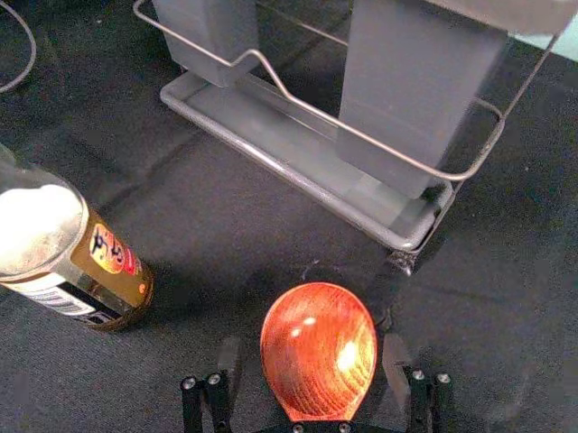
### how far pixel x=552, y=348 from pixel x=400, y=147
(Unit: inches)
5.9

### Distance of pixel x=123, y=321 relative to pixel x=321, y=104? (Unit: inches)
9.1

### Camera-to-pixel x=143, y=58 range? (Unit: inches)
13.3

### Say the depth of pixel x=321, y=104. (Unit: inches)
12.3

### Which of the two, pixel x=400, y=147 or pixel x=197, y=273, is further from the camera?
pixel x=197, y=273

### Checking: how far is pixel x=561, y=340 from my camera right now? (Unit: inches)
8.2

